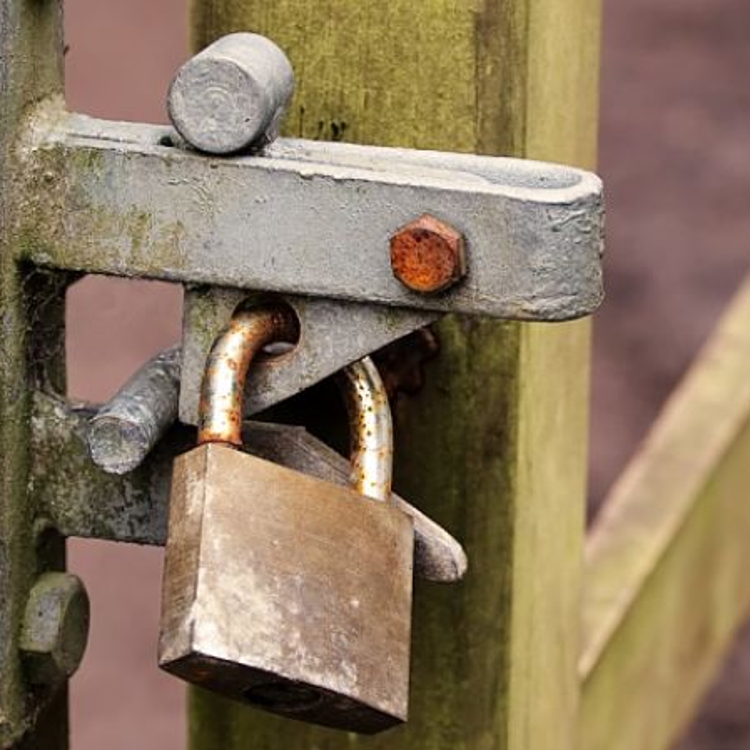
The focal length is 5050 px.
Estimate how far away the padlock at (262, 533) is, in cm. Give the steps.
Opposite edges: (287, 309), (265, 711)
Actual size ≈ 6.6 cm
Apparent size = √((287 − 265)² + (711 − 309)²) = 403 px
Depth = focal length × actual size ÷ apparent size = 5050 × 6.6 ÷ 403 = 82.7 cm
